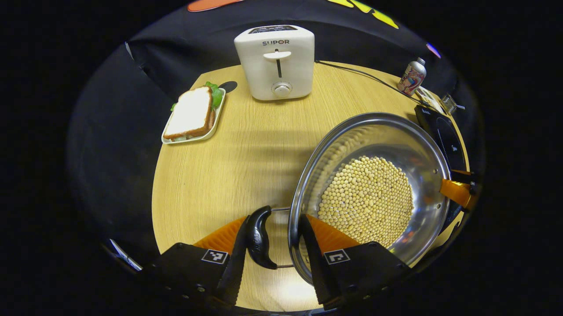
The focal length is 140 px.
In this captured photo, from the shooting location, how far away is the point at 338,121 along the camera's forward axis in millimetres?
226

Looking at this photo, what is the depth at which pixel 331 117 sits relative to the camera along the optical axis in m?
0.230

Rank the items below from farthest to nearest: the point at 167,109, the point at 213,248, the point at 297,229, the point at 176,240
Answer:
the point at 167,109 > the point at 176,240 > the point at 297,229 > the point at 213,248

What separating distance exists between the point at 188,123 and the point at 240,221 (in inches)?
8.16

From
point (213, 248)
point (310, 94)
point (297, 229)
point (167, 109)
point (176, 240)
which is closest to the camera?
point (213, 248)

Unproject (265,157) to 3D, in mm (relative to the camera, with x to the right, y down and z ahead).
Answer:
(-22, -5, 209)

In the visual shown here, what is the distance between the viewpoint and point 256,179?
0.198 meters

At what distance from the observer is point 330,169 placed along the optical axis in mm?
174

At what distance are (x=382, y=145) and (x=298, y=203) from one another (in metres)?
0.162

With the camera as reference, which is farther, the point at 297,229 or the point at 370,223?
the point at 370,223

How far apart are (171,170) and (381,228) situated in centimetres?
37.4

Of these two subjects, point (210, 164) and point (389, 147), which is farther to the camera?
point (210, 164)

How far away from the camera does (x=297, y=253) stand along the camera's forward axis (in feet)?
0.325

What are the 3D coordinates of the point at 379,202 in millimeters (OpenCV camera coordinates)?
(146, 70, 160)

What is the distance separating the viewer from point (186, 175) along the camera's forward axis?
0.679 ft

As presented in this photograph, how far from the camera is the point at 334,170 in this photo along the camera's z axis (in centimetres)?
18.0

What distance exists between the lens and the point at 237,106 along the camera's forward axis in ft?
0.837

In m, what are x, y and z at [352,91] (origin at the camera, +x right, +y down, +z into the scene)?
(0.164, -0.180, 0.255)

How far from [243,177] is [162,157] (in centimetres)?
20.5

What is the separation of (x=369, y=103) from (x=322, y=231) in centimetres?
29.9

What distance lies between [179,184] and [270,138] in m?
0.188

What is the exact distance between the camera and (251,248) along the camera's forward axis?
0.333ft
